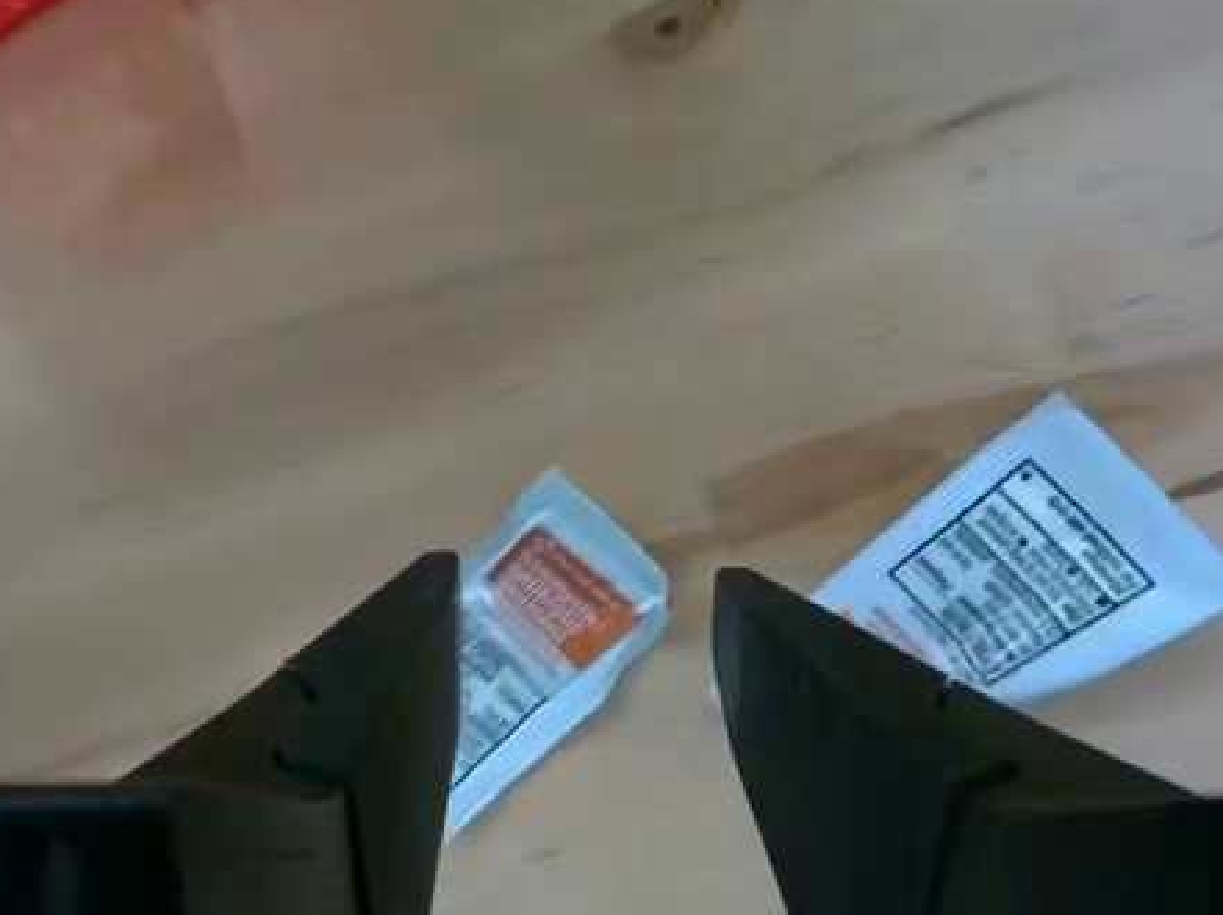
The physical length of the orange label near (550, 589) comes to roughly 21 millimeters.
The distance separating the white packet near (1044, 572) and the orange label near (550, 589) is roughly 69 millimeters.
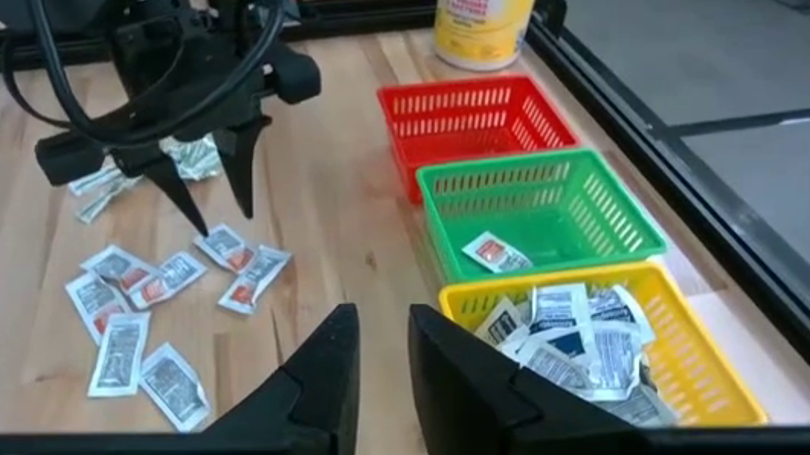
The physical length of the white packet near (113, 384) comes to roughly 60 millimeters.
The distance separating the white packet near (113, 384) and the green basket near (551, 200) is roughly 381 millimeters.
